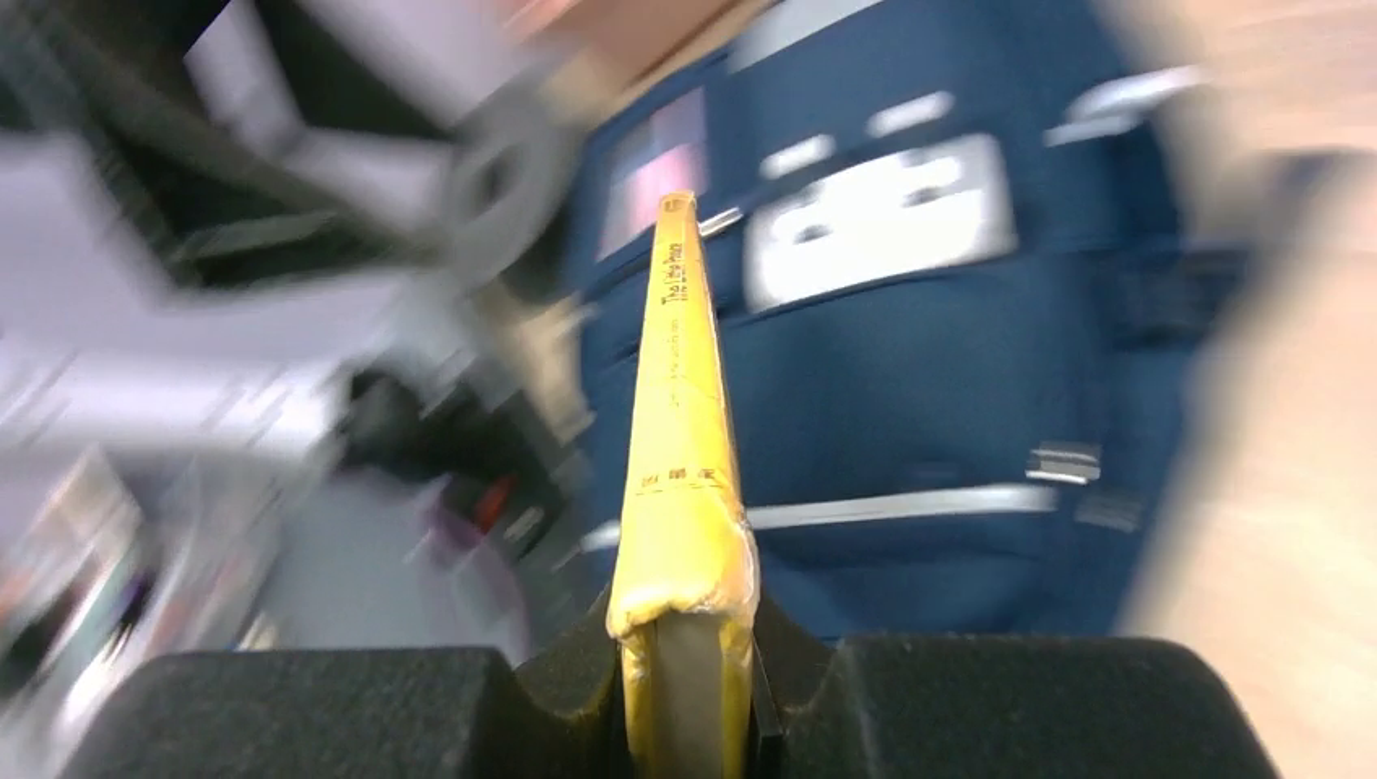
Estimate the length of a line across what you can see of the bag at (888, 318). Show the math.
True size: about 32.4 cm
Opposite edges: (583, 326), (1213, 311)
Size in the image = sqrt((1213 - 583)^2 + (326 - 311)^2) = 630 px
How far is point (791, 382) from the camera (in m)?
0.332
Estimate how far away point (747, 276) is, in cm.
37.0
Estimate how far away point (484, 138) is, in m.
0.622
